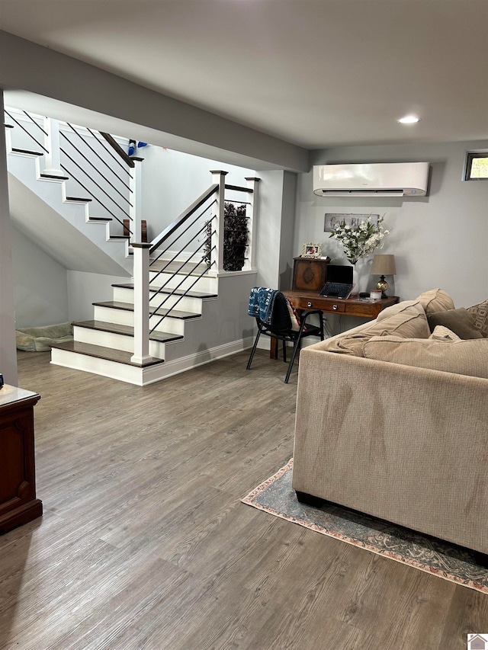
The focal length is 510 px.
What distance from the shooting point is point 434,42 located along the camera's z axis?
8.07ft

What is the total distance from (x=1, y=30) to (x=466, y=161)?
4.11m

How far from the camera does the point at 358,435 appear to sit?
233cm

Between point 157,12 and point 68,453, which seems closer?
point 157,12

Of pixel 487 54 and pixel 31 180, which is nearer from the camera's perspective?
pixel 487 54

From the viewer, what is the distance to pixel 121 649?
1666 mm

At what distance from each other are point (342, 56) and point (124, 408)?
109 inches

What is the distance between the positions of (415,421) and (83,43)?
8.34ft

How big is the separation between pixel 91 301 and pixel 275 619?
501 cm

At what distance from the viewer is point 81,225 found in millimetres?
4949

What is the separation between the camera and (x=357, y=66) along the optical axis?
2838 mm

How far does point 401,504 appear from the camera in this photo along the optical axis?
226 centimetres

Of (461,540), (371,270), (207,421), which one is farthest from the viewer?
(371,270)

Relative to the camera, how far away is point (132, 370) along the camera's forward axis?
4.44m

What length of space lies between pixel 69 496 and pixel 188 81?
2593 millimetres

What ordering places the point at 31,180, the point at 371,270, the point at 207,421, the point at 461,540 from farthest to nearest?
1. the point at 371,270
2. the point at 31,180
3. the point at 207,421
4. the point at 461,540

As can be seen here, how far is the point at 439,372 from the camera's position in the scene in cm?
214

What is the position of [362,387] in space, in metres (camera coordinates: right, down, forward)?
(0.53, 0.28, 2.30)

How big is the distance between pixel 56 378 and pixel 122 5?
3.19 meters

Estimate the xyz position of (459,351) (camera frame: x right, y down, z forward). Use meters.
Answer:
(0.92, 0.11, 2.18)

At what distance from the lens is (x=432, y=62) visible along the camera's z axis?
9.00 ft

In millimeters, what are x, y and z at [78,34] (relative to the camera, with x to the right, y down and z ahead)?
(-840, -1478, 2590)

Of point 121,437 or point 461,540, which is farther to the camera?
point 121,437
